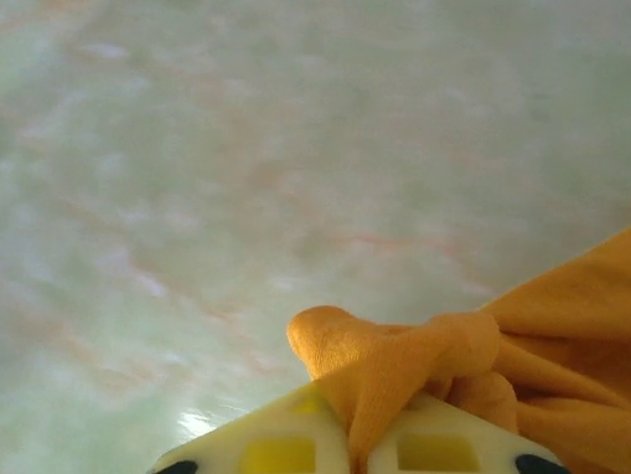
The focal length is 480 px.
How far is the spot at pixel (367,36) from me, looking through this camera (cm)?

I'd estimate 20.3 centimetres.

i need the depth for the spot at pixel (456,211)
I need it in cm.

It's about 18.0 centimetres away.

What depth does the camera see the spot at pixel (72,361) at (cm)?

Approximately 21.8 centimetres.

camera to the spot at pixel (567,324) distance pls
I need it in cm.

It's about 14.5 centimetres away.

